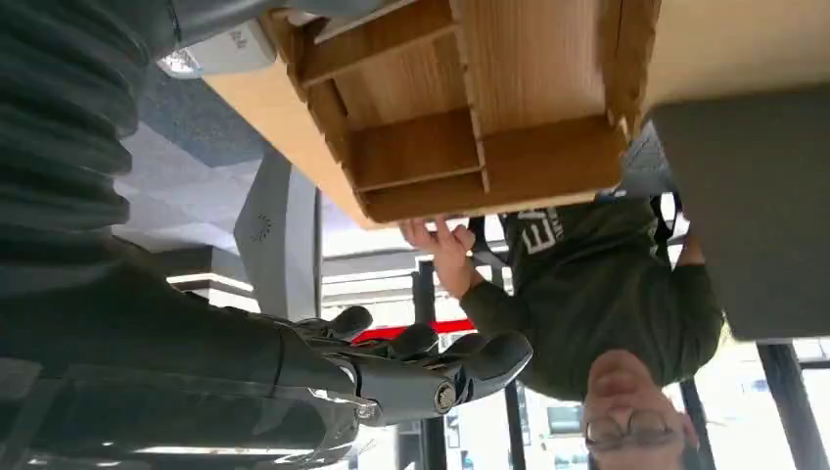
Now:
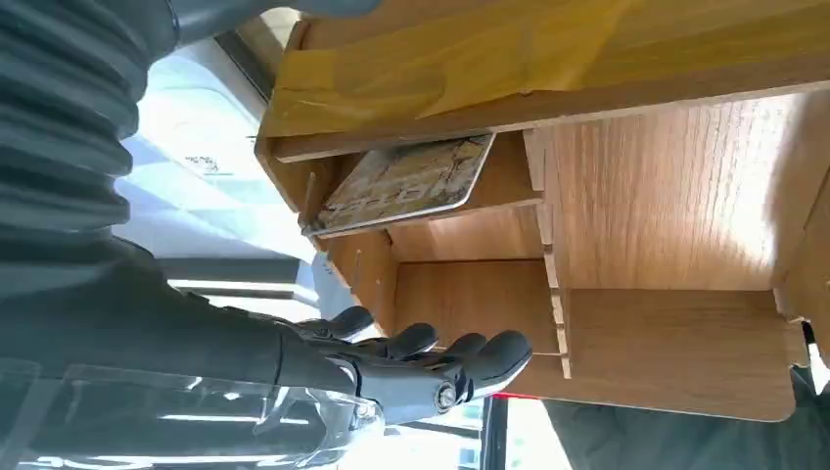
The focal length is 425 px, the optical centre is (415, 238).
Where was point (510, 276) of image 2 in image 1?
[438, 125]
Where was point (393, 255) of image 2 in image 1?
[349, 125]
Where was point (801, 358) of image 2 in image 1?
[622, 149]
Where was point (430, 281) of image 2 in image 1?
[379, 139]
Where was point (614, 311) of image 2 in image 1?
[512, 144]
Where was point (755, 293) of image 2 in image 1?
[598, 116]
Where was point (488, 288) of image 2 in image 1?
[424, 136]
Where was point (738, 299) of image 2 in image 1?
[588, 122]
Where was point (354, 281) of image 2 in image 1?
[326, 129]
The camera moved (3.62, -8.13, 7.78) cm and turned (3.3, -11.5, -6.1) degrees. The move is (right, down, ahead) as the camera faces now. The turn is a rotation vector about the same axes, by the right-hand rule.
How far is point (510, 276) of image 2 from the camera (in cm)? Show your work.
Match in image 1: (438, 125)
Lens distortion: small
Without the rotation = (438, 125) rotated by (-3.3, 11.5, 6.1) degrees = (536, 155)
Shift in y = 155 - 276 = -121 px
Pixels from centre = 155 - 238 = -83 px
Depth = (focal length * move down - pixels from centre * move ahead) / shift = (425 * (-8.13) - (-83) * 7.78) / (-121) = (-3455.25 - (-645.74)) / (-121) = -2809.51 / (-121) = 23.2 cm
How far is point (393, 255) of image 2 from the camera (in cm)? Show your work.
Match in image 1: (349, 125)
Lens distortion: small
Without the rotation = (349, 125) rotated by (-3.3, 11.5, 6.1) degrees = (446, 150)
Shift in y = 150 - 255 = -105 px
Pixels from centre = 150 - 238 = -88 px
Depth = (focal length * move down - pixels from centre * move ahead) / shift = (425 * (-8.13) - (-88) * 7.78) / (-105) = (-3455.25 - (-684.64)) / (-105) = -2770.61 / (-105) = 26.4 cm
